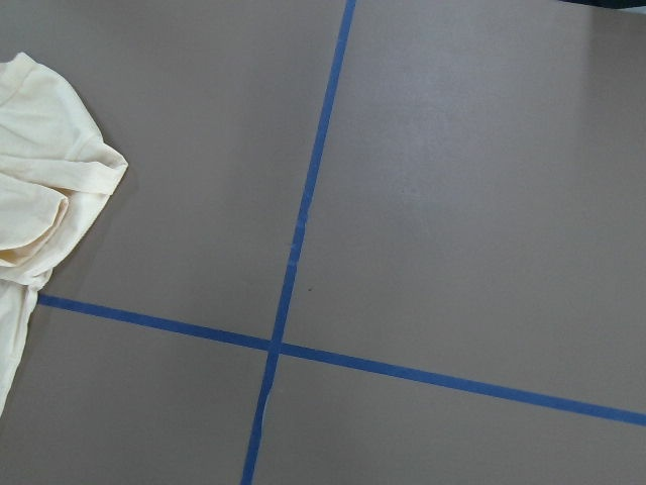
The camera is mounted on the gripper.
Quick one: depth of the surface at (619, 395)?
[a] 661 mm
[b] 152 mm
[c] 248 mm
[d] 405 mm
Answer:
d
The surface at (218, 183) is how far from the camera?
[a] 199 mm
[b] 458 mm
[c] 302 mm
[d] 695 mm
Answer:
b
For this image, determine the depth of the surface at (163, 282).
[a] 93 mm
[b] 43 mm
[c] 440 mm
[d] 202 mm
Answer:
c
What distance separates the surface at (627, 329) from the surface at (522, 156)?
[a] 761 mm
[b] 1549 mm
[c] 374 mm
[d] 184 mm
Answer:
d
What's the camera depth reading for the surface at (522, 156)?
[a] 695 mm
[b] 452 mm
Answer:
b
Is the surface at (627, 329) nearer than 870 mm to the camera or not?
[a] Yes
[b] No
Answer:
a
